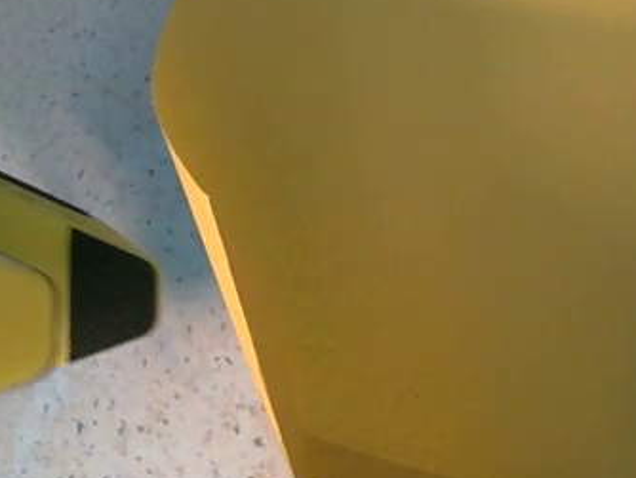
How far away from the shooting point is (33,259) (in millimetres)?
155

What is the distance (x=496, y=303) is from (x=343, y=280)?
0.102ft

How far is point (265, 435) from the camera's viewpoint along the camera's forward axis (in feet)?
0.566

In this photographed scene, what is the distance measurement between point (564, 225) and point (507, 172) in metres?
0.015

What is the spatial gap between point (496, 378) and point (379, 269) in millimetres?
31

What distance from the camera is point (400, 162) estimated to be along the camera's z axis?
149 mm

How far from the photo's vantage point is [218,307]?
198 millimetres

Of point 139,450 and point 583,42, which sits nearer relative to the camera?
point 583,42

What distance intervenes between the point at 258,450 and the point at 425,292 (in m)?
0.064

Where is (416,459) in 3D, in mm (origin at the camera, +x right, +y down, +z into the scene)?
(16, 37, 124)

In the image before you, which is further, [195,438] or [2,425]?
[2,425]

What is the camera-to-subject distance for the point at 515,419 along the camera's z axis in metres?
0.119

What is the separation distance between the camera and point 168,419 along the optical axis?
0.664ft

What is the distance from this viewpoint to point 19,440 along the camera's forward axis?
269 mm

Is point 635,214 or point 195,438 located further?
point 195,438

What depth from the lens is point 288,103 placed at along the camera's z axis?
0.171 metres

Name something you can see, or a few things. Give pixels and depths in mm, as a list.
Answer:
- paper (469,208): 136 mm

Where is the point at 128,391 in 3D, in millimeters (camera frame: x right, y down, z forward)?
(-57, 46, 221)
